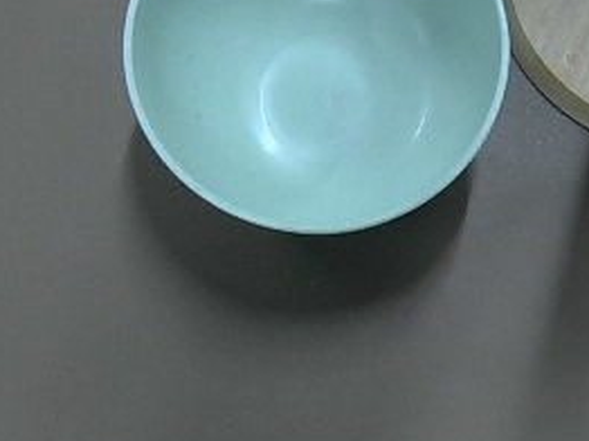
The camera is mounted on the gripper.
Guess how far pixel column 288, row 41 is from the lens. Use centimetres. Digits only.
42.2
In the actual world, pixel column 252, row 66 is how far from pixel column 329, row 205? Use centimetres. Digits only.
6.5
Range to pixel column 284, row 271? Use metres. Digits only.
0.415
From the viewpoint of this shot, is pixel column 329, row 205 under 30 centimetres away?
no
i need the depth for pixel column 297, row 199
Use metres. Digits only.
0.401
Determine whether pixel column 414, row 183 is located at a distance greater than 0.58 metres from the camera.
no
